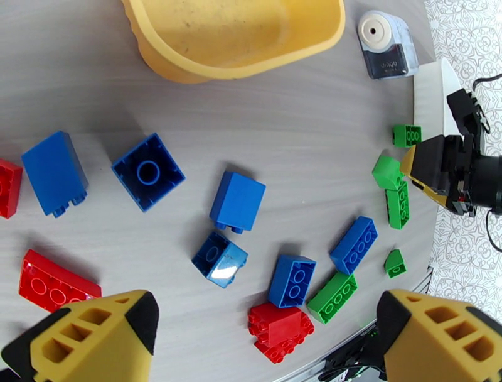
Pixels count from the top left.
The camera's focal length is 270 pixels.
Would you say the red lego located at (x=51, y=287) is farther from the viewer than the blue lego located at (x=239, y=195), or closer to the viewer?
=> closer
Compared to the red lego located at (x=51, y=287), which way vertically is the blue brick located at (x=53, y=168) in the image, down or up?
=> up
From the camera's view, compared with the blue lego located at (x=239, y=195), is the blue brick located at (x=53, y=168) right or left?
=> left
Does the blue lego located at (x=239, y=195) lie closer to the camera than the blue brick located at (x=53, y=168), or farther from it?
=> farther
